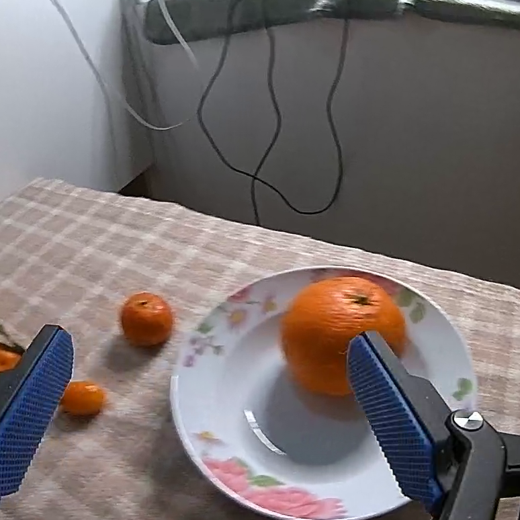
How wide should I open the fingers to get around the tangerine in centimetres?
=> 4.0
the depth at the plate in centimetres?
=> 18.1
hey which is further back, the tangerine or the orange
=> tangerine
